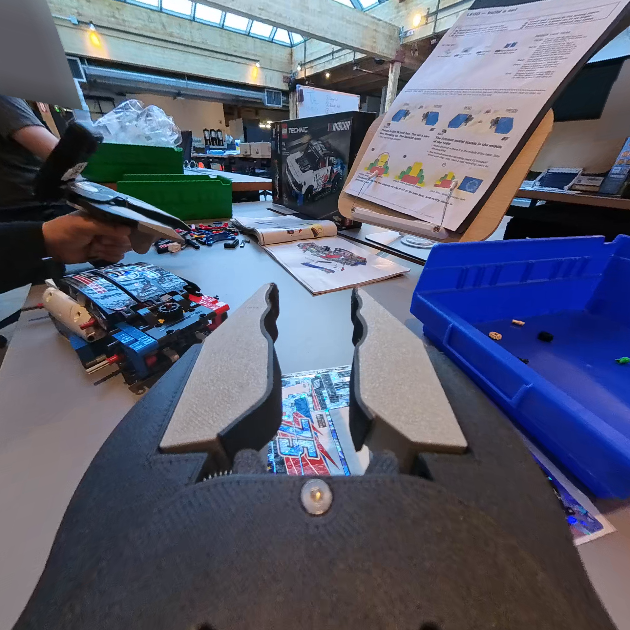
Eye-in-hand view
What's the camera-distance offset of the blue bin @ (532, 347) beyond the car @ (136, 317), in cm? Roughly is fine.
=> The blue bin @ (532, 347) is farther by 6cm.
What's the camera-distance offset of the printed sheet @ (460, 143) beyond the shiny sticker sheet @ (306, 426), in cm? Roughly is fine.
=> The printed sheet @ (460, 143) is farther by 26cm.
What's the camera-distance offset of the point at (554, 321) beyond the point at (105, 335), in cm? Roughly is fine.
=> The point at (554, 321) is farther by 9cm.
What's the camera-distance offset of the point at (110, 377) beyond the point at (378, 394), in cm? Roughly is fine.
=> The point at (110, 377) is farther by 16cm.
What's the camera-distance offset of the point at (582, 100) beyond the point at (175, 334), in cm? Roughly is fine.
=> The point at (582, 100) is farther by 96cm.
